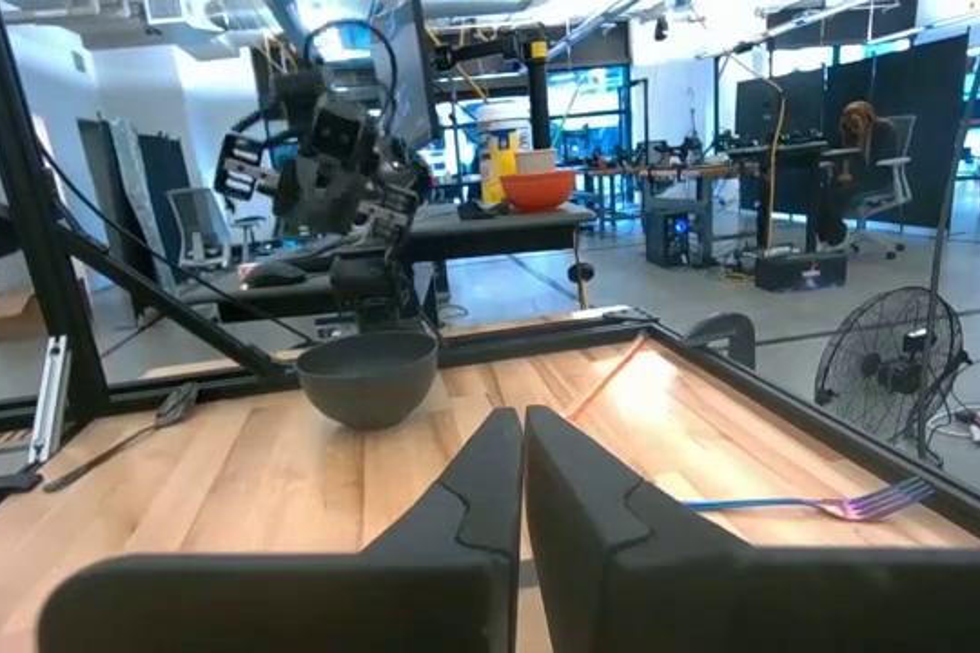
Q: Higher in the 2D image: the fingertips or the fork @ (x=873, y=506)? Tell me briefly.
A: The fingertips are higher in the 2D image.
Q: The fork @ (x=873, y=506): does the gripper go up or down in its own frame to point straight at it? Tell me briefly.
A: Move down.
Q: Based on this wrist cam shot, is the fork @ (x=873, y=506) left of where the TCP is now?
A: nope
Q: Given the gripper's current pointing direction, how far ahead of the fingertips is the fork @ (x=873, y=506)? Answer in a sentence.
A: Only counting the approach direction, the fork @ (x=873, y=506) is forward of the fingertip plane by 0.239 meters.
